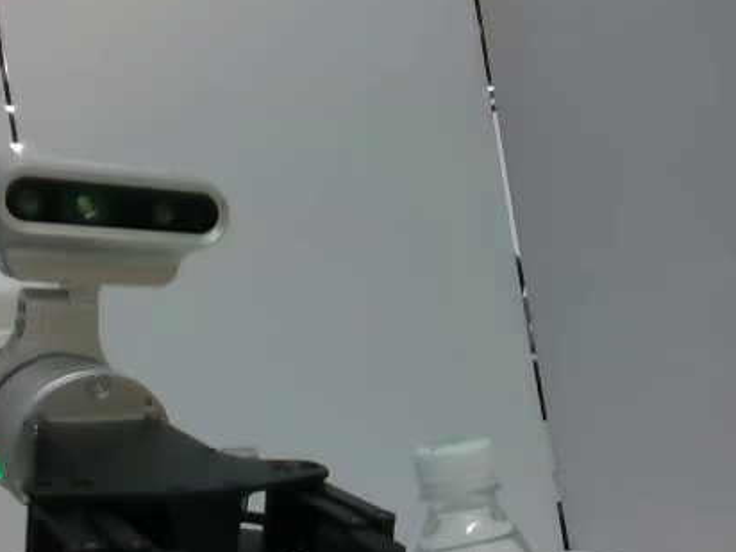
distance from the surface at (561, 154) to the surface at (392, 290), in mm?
179
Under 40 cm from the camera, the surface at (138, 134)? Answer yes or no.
No
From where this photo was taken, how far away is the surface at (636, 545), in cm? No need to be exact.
87
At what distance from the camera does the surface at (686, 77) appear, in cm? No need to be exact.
74
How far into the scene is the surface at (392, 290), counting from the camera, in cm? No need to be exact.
92
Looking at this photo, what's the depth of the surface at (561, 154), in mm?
882
